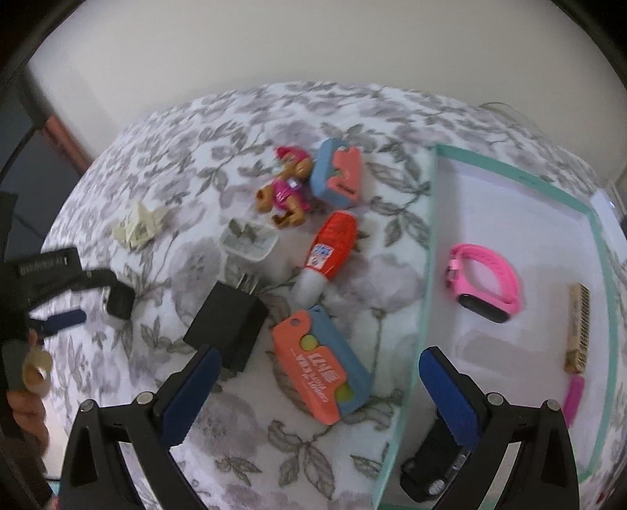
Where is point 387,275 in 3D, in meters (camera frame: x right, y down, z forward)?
(0.051, -0.001, 0.172)

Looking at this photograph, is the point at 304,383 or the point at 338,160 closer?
the point at 304,383

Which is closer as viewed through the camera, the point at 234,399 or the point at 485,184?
the point at 234,399

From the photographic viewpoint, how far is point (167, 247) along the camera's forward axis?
0.216m

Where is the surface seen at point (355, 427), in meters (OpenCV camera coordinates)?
(0.024, 0.097, 0.133)

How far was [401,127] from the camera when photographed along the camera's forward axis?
24.0 cm

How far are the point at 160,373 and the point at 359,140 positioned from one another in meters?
0.304

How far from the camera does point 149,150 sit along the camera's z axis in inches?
13.23

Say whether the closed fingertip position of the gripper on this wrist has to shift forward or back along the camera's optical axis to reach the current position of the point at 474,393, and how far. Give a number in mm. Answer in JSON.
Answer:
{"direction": "back", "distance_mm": 64}

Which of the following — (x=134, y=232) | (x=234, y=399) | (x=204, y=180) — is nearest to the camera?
(x=234, y=399)

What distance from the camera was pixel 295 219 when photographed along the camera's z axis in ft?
0.587

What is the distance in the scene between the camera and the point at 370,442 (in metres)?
0.127

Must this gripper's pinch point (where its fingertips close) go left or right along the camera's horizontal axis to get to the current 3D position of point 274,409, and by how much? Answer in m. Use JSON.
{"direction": "left", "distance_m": 0.031}

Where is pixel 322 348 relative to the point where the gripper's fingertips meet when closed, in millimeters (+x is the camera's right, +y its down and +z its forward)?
(2, 6, 9)

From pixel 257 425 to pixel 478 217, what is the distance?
0.805 feet

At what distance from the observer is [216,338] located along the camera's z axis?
0.140 m

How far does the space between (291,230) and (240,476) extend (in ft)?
0.664

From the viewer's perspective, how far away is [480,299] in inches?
5.18

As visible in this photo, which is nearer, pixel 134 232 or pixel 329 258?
pixel 329 258

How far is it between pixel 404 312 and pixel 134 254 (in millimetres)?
288

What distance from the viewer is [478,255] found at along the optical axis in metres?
0.156

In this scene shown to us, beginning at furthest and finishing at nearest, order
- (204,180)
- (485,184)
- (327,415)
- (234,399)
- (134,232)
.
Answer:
1. (204,180)
2. (134,232)
3. (485,184)
4. (234,399)
5. (327,415)

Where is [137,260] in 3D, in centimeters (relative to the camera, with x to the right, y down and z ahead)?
(-20.5, -1.8, 21.8)

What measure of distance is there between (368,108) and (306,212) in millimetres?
201

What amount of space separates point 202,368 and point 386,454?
0.126 metres

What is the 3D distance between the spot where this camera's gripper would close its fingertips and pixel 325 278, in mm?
50

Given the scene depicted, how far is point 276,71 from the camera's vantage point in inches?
13.73
